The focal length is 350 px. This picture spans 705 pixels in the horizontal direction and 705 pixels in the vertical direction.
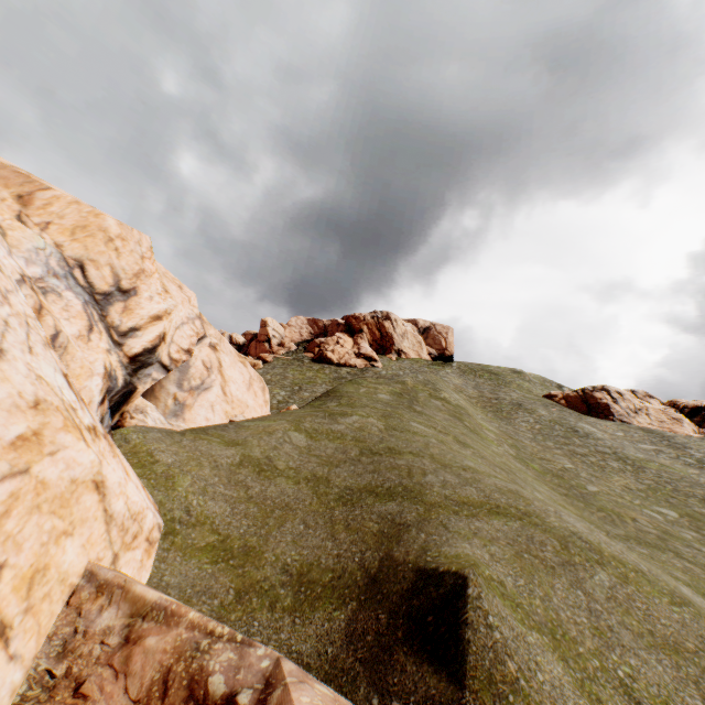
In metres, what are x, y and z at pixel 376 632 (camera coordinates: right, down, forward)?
(0.38, 4.47, 5.62)

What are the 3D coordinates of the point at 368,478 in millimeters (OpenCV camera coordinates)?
(510, 4031, 11266)

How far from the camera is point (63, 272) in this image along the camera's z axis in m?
9.66

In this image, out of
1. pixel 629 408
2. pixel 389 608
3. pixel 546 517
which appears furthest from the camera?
pixel 629 408

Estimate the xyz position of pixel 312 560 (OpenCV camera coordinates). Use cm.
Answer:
(-88, 454, 771)

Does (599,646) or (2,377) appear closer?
(2,377)

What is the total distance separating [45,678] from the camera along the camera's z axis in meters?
4.15

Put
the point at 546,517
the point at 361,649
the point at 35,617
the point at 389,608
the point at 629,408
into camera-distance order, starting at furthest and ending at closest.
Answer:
the point at 629,408 > the point at 546,517 > the point at 389,608 > the point at 361,649 > the point at 35,617

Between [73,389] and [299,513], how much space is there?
234 inches

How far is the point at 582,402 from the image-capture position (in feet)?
166

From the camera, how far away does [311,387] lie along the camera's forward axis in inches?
1908

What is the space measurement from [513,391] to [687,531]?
41.9m

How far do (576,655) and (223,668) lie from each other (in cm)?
527

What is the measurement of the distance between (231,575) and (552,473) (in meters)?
21.5

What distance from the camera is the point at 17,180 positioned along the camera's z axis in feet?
33.9

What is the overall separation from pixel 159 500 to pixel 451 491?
776 cm

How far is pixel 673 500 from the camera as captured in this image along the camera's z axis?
2100 cm

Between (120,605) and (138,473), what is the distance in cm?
494

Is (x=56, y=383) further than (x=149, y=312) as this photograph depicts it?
No

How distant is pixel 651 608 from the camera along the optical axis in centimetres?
682

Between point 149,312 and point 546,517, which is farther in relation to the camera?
point 149,312

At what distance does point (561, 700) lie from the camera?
4551mm

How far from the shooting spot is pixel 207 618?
4.82 m
